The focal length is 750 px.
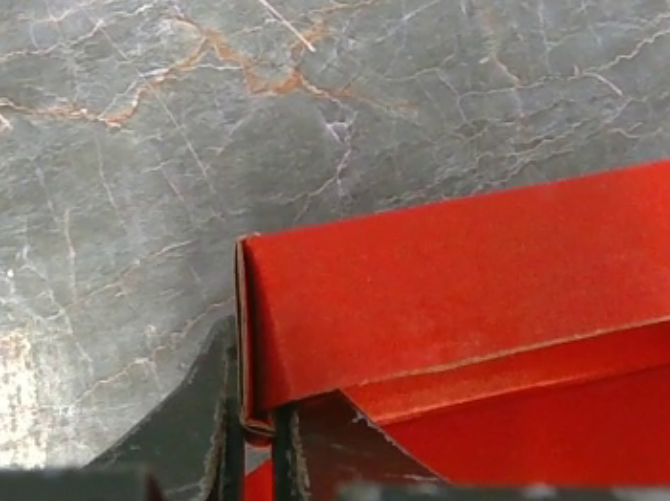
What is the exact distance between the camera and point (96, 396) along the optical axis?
200mm

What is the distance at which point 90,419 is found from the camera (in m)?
0.199

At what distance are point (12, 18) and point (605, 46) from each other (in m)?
0.178

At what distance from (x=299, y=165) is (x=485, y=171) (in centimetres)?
5.6

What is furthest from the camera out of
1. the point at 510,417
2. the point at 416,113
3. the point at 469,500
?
the point at 416,113

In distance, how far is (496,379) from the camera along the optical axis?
0.587 ft

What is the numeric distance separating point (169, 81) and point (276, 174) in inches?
1.60

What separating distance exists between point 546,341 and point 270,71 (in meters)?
0.142

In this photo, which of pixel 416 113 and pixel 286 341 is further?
pixel 416 113

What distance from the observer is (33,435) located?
0.195 metres

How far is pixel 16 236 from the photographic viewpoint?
0.199m

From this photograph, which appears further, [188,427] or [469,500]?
[188,427]

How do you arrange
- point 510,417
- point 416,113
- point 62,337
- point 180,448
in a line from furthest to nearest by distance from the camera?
1. point 416,113
2. point 62,337
3. point 510,417
4. point 180,448

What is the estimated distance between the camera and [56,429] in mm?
197

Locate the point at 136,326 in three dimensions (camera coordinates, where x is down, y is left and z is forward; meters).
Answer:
(0.021, 0.055, 0.203)

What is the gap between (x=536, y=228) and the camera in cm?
10.3

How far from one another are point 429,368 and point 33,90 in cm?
15.6

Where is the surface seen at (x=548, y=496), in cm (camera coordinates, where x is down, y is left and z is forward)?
(1.1, -0.9, 3.4)

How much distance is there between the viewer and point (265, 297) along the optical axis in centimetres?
9.8

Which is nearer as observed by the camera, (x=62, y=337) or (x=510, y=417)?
(x=510, y=417)

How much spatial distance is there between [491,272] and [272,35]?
14.0 centimetres

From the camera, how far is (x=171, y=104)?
210 mm

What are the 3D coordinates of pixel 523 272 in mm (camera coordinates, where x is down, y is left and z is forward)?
(3, -24, 100)
